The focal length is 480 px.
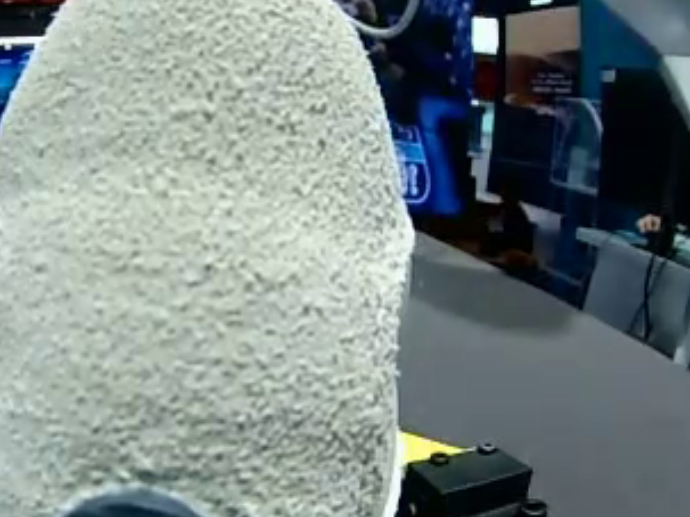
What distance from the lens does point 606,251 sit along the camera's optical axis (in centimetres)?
106.7

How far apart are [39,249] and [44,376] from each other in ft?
0.048

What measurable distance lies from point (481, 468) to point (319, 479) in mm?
41

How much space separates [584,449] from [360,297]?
182mm

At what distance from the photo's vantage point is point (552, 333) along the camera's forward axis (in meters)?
0.316

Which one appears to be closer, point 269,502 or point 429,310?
point 269,502

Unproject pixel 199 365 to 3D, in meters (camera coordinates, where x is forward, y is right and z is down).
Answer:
(0.048, -0.015, 0.011)

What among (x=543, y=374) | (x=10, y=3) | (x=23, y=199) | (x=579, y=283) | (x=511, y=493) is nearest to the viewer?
(x=23, y=199)

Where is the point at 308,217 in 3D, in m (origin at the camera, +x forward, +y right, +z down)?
(0.056, -0.004, -0.005)

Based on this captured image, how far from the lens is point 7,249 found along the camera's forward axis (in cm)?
4.6

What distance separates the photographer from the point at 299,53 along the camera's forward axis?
0.183ft

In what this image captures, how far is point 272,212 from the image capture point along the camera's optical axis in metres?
0.054

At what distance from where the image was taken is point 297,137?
0.181ft

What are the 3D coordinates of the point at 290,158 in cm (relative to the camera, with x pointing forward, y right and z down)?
(5.5, -0.6, -1.2)

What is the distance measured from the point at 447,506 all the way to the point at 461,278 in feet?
1.186

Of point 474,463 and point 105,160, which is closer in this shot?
point 105,160

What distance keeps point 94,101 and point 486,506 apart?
0.085 meters

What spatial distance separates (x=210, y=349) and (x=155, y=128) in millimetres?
25

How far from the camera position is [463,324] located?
309mm

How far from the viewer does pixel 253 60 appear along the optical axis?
0.053 meters

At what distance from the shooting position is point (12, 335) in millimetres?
44

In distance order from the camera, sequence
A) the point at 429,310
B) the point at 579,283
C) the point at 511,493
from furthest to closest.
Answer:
the point at 579,283 > the point at 429,310 > the point at 511,493

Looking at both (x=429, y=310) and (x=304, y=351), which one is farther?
(x=429, y=310)
